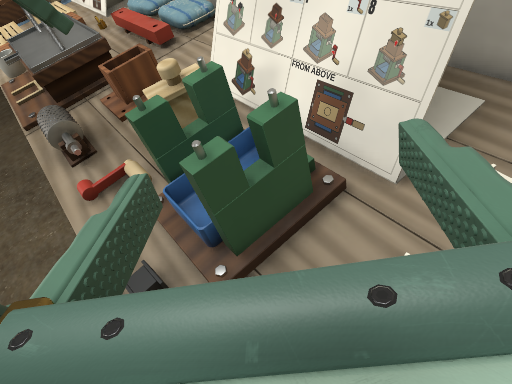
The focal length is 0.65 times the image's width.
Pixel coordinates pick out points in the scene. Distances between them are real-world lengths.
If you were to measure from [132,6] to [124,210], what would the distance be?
3.720 ft

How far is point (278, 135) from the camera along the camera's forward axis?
31.7 centimetres

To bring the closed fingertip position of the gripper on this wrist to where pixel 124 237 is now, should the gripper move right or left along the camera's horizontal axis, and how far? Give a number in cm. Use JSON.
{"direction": "left", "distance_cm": 5.6}

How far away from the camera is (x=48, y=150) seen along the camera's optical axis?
2.141 ft

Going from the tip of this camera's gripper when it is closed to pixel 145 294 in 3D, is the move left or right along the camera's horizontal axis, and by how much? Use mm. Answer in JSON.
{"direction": "left", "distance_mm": 29}

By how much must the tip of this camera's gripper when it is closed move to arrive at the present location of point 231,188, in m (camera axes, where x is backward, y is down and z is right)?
(-0.159, 0.008, -0.029)

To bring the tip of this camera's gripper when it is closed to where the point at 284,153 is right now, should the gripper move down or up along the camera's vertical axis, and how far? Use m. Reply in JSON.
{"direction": "up", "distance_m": 0.027}

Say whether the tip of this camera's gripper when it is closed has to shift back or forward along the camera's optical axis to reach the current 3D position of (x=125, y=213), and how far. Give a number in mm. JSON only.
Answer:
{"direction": "back", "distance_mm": 21}

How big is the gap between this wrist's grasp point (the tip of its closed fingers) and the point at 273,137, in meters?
0.167

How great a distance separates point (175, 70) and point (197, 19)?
46.2cm

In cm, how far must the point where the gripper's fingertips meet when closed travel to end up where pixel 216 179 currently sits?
14.7

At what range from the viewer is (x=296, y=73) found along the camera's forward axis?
19.09 inches

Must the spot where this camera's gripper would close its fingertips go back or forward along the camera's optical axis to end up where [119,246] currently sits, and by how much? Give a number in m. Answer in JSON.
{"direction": "back", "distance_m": 0.028}

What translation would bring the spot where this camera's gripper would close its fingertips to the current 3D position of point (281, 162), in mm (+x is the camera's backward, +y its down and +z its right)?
(-188, -19, 19)

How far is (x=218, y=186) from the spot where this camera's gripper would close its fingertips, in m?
0.153

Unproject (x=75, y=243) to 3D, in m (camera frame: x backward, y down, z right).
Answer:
(-0.119, 0.018, -0.063)

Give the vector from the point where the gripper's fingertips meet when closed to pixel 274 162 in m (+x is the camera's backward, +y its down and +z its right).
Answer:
(-0.180, -0.018, 0.012)

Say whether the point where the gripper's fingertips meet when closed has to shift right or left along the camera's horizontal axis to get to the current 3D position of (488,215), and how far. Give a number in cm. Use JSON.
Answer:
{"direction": "right", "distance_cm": 5.2}

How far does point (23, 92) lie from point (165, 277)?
0.738 m

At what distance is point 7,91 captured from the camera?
2.866 ft
